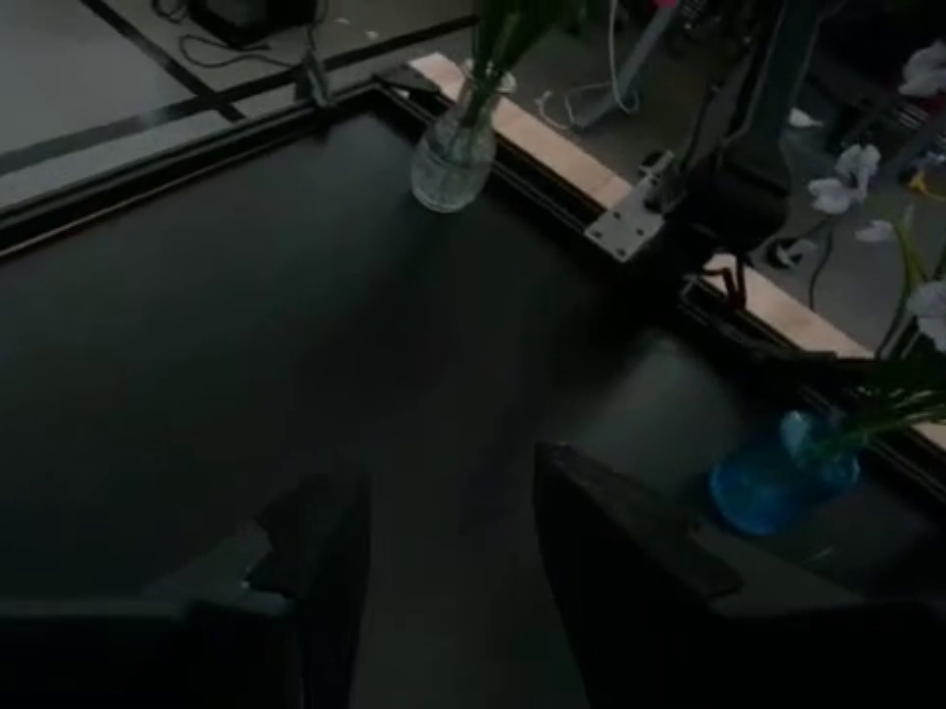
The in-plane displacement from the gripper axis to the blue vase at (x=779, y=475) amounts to 26.7 cm to the right and 18.1 cm down.
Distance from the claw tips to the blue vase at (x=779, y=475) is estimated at 44.7 cm.
